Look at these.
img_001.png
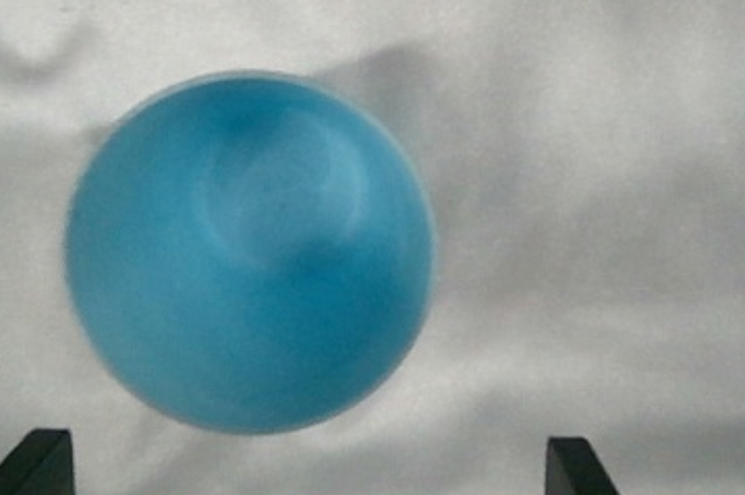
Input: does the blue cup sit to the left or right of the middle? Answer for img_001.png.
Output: Left
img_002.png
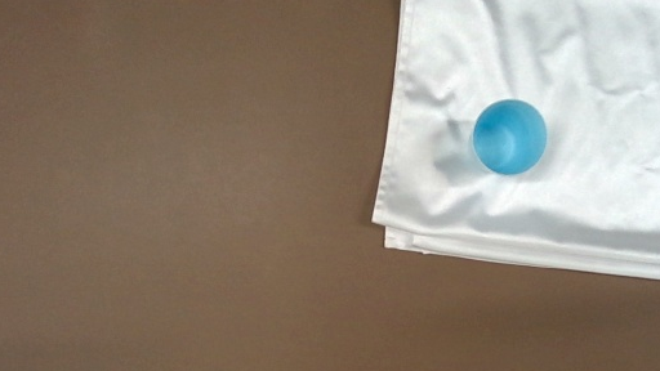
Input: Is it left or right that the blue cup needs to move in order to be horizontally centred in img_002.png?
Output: Left
